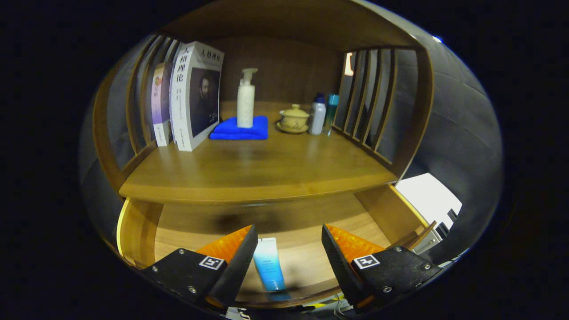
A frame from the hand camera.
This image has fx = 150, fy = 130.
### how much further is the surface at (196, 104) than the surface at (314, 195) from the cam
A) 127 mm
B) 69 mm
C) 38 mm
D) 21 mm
C) 38 mm

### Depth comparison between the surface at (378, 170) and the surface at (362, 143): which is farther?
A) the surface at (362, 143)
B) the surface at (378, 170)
A) the surface at (362, 143)

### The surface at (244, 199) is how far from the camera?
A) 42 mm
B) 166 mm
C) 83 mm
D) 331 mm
B) 166 mm

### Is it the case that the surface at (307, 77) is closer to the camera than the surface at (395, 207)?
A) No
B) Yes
A) No

